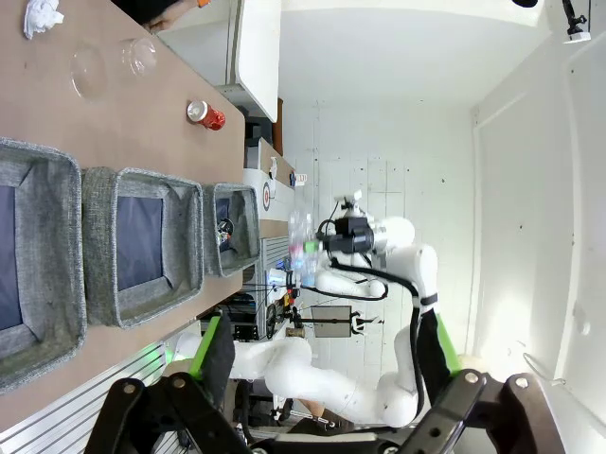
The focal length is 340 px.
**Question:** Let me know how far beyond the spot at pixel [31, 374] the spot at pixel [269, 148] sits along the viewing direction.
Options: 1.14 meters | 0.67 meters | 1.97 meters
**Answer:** 1.97 meters

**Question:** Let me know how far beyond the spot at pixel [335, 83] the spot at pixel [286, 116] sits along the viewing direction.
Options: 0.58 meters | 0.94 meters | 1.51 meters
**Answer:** 0.58 meters

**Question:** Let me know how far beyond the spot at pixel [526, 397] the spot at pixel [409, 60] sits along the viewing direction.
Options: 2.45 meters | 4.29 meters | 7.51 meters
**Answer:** 2.45 meters

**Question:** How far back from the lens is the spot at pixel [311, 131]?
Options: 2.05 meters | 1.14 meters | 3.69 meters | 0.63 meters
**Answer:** 3.69 meters

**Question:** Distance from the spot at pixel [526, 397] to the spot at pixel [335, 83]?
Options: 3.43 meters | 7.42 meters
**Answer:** 3.43 meters

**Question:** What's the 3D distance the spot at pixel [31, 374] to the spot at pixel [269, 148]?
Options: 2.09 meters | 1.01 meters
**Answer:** 2.09 meters

